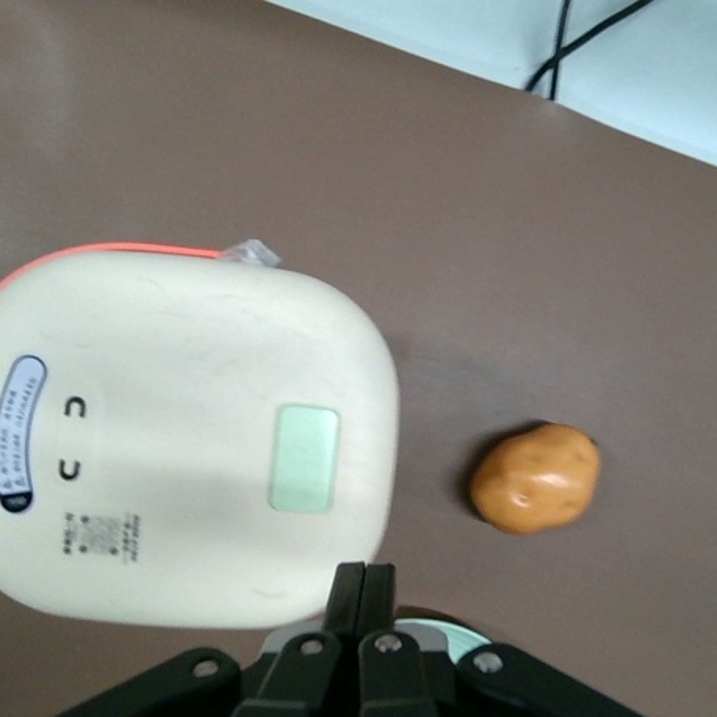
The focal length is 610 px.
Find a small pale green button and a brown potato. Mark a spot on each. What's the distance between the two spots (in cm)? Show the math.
Small pale green button: at (302, 473), depth: about 25.2 cm
Brown potato: at (536, 481), depth: about 39.5 cm
Offset across the image: about 13.0 cm
Depth offset = 39.5 - 25.2 = 14.3 cm
Total distance = sqrt(offset across the image^2 + depth offset^2) = sqrt(13.0^2 + 14.3^2) = 19.3 cm
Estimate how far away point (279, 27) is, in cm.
43.4
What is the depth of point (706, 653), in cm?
46.2
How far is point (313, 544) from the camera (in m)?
0.254
